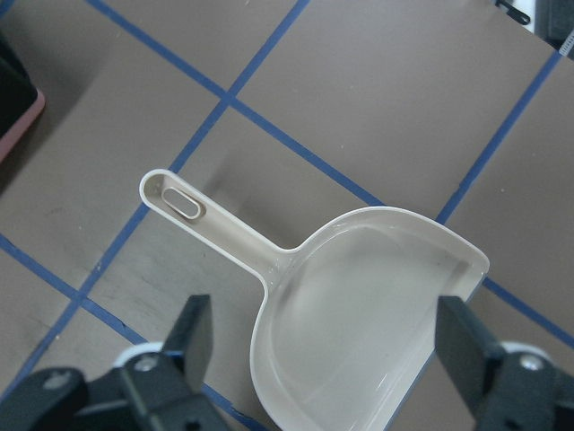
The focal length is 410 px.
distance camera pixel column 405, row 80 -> 42.9 cm
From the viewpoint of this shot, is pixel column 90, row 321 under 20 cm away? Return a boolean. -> false
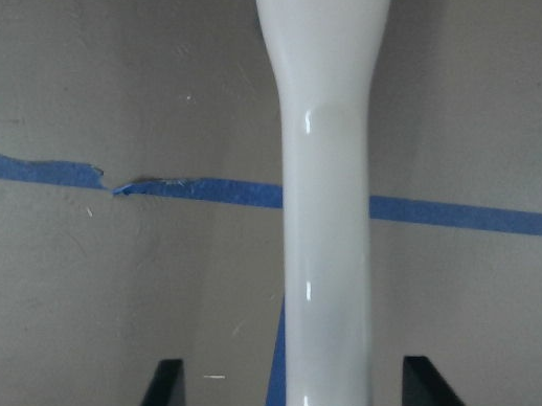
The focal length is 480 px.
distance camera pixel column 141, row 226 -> 19.5 cm
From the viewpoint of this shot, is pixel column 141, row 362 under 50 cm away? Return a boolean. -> true
